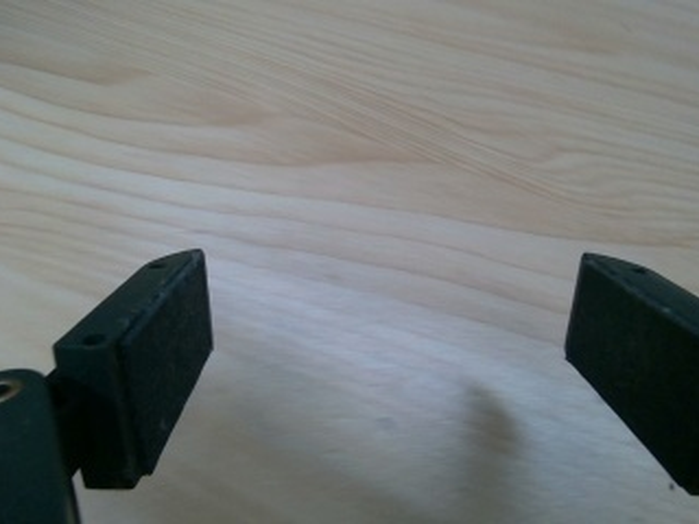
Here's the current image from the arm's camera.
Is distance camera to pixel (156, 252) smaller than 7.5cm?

No.

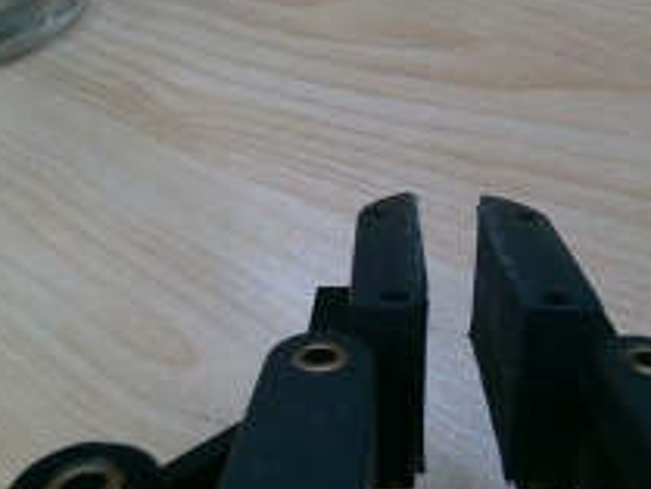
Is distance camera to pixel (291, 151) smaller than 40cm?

Yes.

